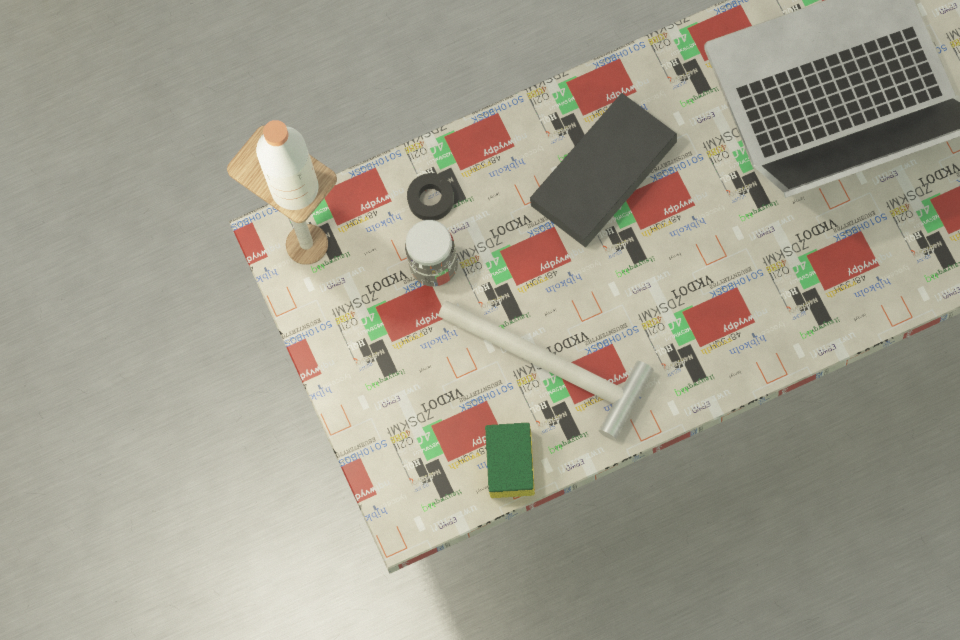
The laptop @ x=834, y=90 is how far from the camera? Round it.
approximately 14 feet

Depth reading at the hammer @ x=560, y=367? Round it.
approximately 13 feet

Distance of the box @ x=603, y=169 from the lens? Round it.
approximately 14 feet

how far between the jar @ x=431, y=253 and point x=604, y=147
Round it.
approximately 1 foot

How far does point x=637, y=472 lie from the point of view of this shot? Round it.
approximately 16 feet

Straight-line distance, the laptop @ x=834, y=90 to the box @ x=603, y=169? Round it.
approximately 1 foot

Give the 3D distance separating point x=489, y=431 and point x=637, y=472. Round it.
approximately 3 feet

